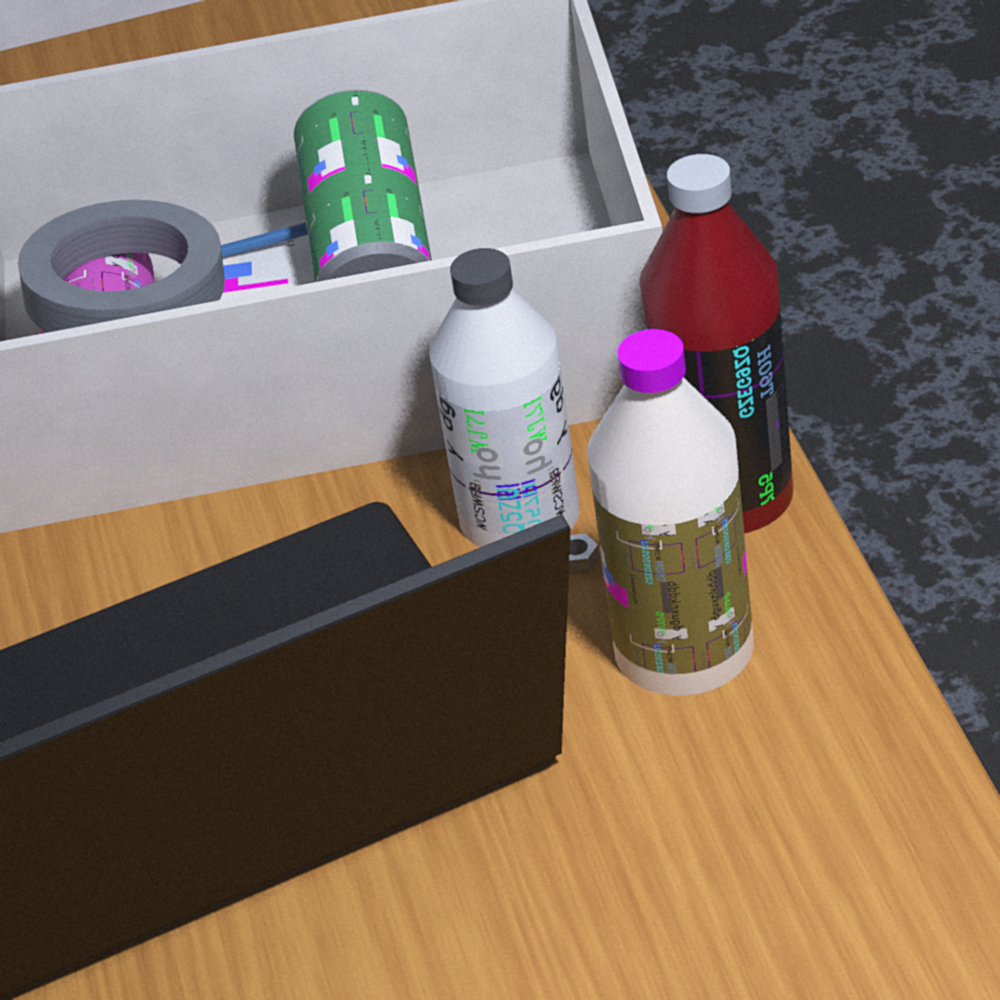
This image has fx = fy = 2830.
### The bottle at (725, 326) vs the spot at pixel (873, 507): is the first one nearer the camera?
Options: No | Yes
Yes

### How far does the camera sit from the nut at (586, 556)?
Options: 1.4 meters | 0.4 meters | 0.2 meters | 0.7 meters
1.4 meters

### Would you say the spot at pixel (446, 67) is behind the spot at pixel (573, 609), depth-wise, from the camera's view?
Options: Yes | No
Yes

